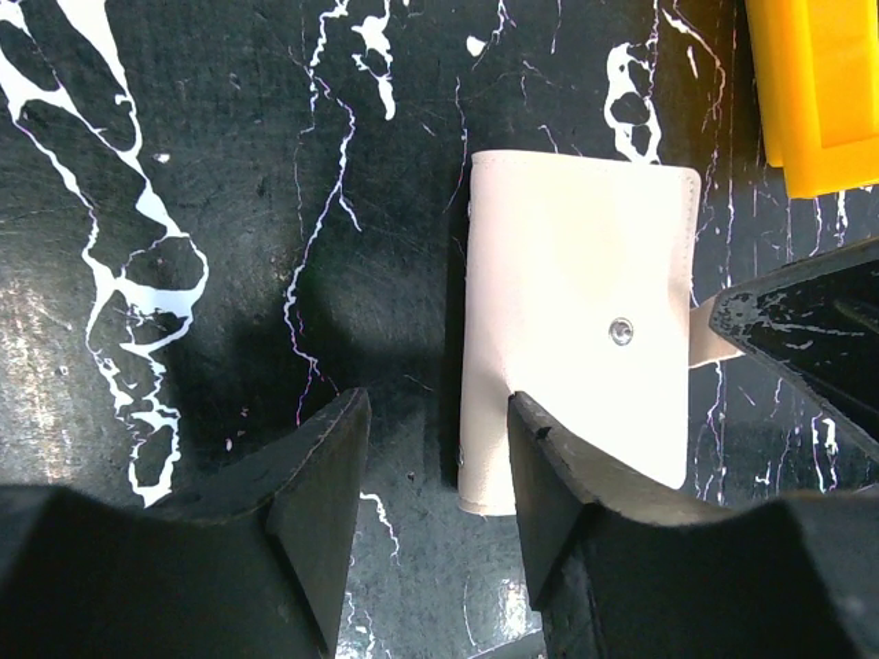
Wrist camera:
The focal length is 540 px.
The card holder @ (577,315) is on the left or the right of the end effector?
Right
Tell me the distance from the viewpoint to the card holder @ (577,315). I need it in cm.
About 15.8 cm
